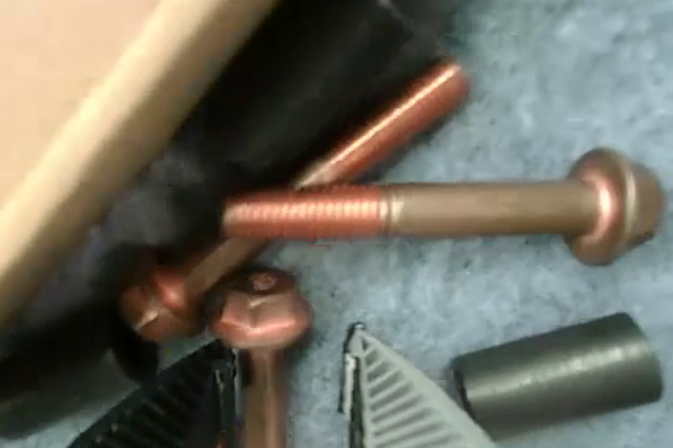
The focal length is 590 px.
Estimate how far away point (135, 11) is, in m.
0.108
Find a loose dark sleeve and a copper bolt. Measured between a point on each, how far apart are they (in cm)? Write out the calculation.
Loose dark sleeve: pixel (557, 371), depth ≈ 11.1 cm
Copper bolt: pixel (264, 440), depth ≈ 12.7 cm
Difference across the image ≈ 5.8 cm
Depth difference = 12.7 − 11.1 = 1.6 cm
Distance = √(difference across the image² + depth difference²) = √(5.8² + 1.6²) = 6.0 cm
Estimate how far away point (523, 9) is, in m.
0.104
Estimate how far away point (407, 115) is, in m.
0.106
